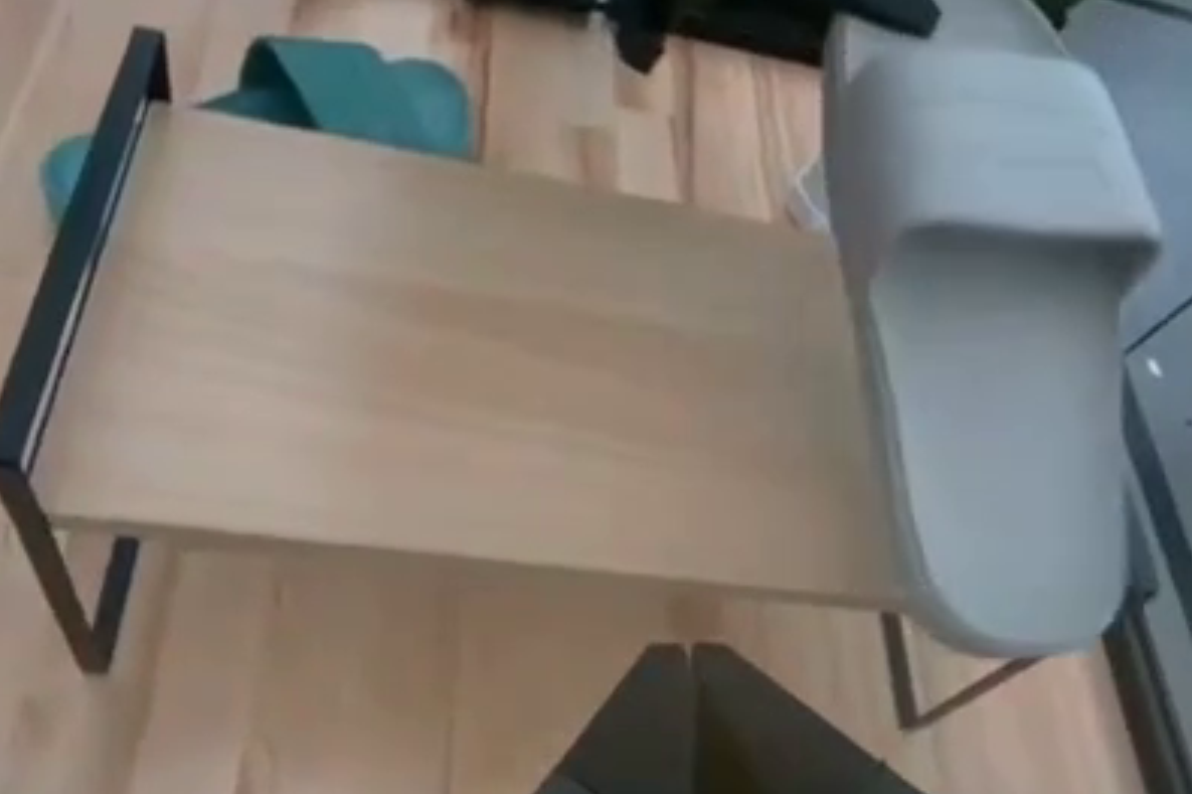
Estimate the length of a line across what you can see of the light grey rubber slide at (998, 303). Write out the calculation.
True size ≈ 10.0 cm
Edges: (861, 333), (1141, 273)
Apparent size = √((1141 − 861)² + (333 − 273)²) = 286 px
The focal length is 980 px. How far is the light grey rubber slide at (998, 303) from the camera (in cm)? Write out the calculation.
Distance = focal length × true size / apparent size = 980 × 10.0 / 286 = 34.3 cm
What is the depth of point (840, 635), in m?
0.535
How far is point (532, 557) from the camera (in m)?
0.349
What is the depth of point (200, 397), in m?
0.343
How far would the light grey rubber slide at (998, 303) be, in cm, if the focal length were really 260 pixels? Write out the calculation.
Distance = focal length × true size / apparent size = 260 × 10.0 / 286 = 9.1 cm
